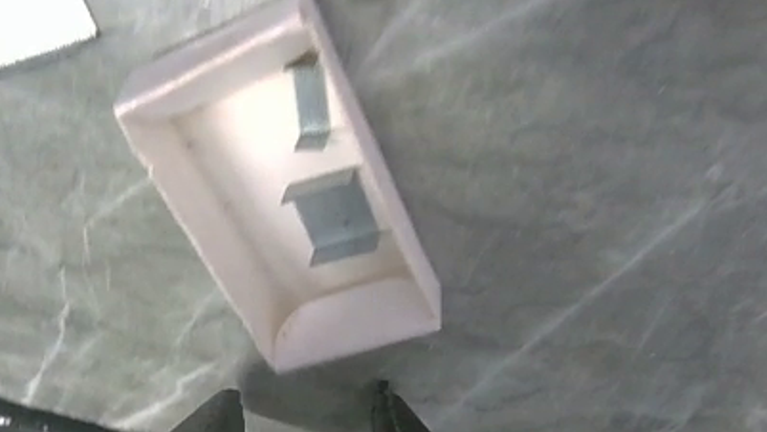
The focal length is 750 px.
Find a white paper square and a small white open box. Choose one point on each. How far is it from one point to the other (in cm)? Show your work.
White paper square: at (27, 12), depth ~ 11.2 cm
Small white open box: at (280, 174), depth ~ 12.2 cm
Offset across the image ~ 4.4 cm
Depth offset = 12.2 - 11.2 = 1.0 cm
Total distance = sqrt(offset across the image**2 + depth offset**2) = sqrt(4.4**2 + 1.0**2) = 4.5 cm
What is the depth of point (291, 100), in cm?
11.4
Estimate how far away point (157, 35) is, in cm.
11.2
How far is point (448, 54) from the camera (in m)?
0.107
